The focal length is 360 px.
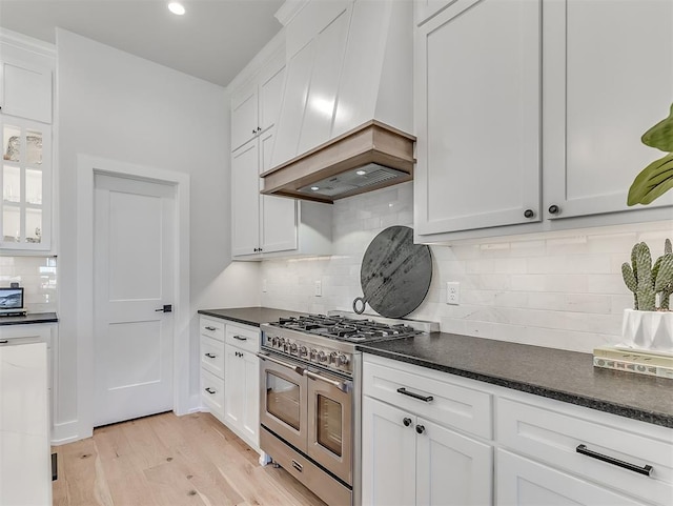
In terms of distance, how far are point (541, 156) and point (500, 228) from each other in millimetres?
316

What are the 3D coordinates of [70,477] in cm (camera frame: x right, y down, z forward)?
(-168, 142, 231)

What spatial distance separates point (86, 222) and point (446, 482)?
3069 millimetres

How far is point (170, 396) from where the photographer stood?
336 centimetres

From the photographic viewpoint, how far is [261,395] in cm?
242

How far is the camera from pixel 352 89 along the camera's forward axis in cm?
195

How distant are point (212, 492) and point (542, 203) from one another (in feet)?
7.62

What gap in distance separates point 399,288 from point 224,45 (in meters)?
2.46

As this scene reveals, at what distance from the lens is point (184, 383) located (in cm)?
334

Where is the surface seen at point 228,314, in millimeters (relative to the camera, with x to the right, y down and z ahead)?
(-928, 525, 3141)

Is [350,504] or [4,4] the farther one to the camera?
[4,4]

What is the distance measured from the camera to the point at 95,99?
300 centimetres

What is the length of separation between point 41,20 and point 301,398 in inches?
132

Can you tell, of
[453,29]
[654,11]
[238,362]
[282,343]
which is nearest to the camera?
[654,11]

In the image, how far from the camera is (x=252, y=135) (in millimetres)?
3285

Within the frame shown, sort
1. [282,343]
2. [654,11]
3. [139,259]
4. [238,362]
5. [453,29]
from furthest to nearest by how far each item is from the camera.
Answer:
1. [139,259]
2. [238,362]
3. [282,343]
4. [453,29]
5. [654,11]

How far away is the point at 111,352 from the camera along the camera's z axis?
10.2ft

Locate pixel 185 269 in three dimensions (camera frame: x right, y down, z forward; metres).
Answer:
(-1.40, 0.16, 3.39)

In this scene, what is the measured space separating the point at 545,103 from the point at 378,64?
826 mm

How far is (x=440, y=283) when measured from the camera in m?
2.13

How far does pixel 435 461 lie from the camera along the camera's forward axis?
1.40 meters

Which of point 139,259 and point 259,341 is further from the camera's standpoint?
point 139,259

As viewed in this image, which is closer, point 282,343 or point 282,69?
point 282,343
